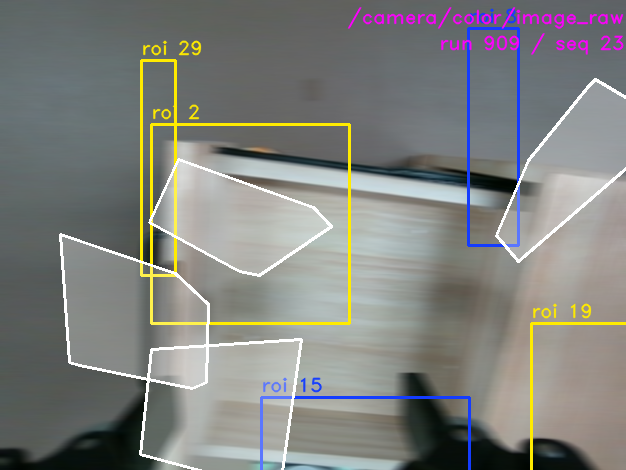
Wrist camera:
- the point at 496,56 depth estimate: 55 cm
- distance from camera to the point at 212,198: 31 cm
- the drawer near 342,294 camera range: 39 cm
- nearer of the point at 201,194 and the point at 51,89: the point at 201,194
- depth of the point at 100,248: 60 cm
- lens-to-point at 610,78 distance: 56 cm
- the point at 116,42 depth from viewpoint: 53 cm
